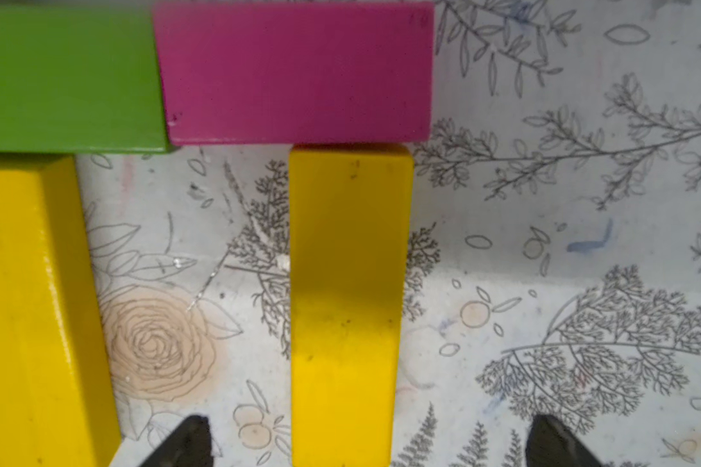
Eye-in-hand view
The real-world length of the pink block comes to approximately 6 centimetres.
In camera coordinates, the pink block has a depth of 10 centimetres.
